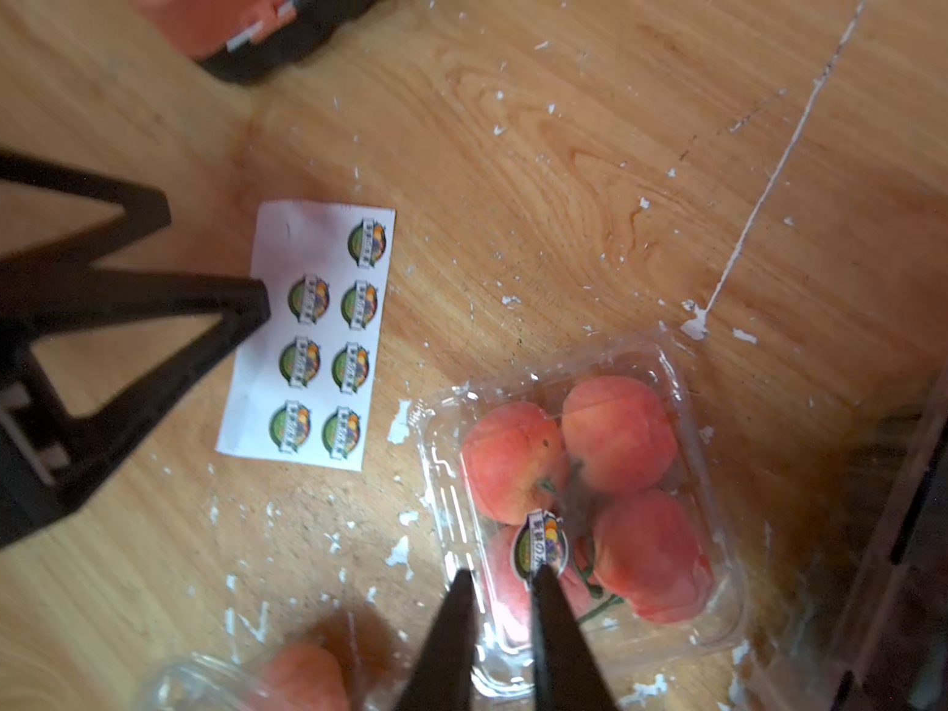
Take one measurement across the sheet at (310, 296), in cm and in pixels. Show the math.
Real size ≈ 12.2 cm
Opposite edges: (289, 461), (322, 203)
Size in the image = √((322 − 289)² + (461 − 203)²) = 260 px
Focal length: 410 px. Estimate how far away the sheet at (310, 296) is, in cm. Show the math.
Distance from the camera = focal length × real size ÷ size in the image = 410 × 12.2 ÷ 260 = 19.2 cm
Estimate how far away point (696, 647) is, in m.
0.168
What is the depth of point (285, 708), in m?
0.139
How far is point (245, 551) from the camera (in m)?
0.194
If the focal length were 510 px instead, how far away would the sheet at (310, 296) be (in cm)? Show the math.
Distance from the camera = focal length × real size ÷ size in the image = 510 × 12.2 ÷ 260 = 23.9 cm
